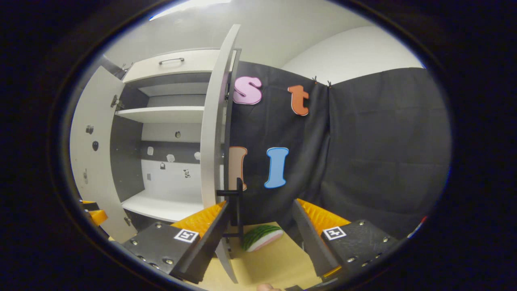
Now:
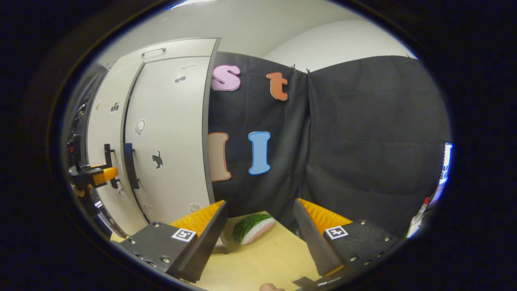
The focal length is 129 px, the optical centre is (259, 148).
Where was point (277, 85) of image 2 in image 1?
[298, 100]
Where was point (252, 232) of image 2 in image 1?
[260, 241]
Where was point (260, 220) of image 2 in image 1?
[269, 232]
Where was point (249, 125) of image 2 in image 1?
[269, 140]
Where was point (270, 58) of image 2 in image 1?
[290, 69]
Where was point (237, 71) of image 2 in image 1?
[258, 83]
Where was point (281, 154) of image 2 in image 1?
[298, 170]
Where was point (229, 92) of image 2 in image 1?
[250, 106]
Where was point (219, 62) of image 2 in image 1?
[240, 72]
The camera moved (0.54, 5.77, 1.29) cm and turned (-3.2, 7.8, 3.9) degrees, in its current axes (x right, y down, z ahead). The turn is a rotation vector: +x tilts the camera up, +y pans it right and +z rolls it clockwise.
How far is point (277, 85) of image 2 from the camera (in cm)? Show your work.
Match in image 1: (298, 100)
Lens distortion: too large to triangulate
Depth by eye ≈ 81.6 cm
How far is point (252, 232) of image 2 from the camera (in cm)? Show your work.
Match in image 1: (260, 241)
Lens distortion: too large to triangulate
Depth by eye ≈ 54.8 cm
